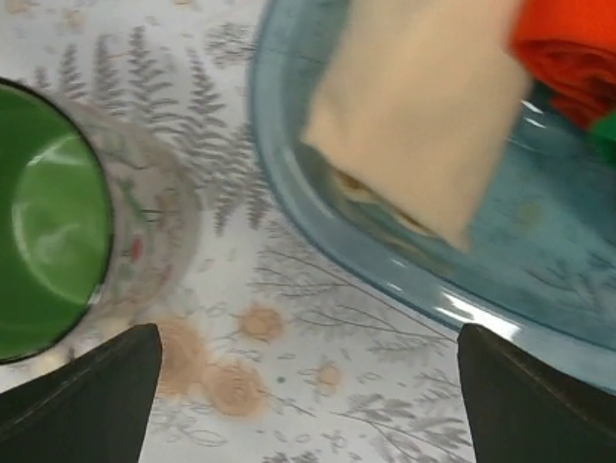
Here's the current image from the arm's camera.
1. When you look at this picture and think about how far things are from the camera, which would you say is nearer, point (210, 151) or point (57, 410)?
point (57, 410)
2. What's the distance to point (570, 131) from the camera position?
29.1 cm
3. How far does point (487, 177) lie from the point of view of this shot?
26.2 cm
4. how far is point (570, 131) from point (210, 151) in real life
18.2 cm
5. Verify: point (139, 158) has smaller depth from the camera than point (195, 51).
yes
6. Is point (308, 85) nearer than 10 cm to the camera or not?
no
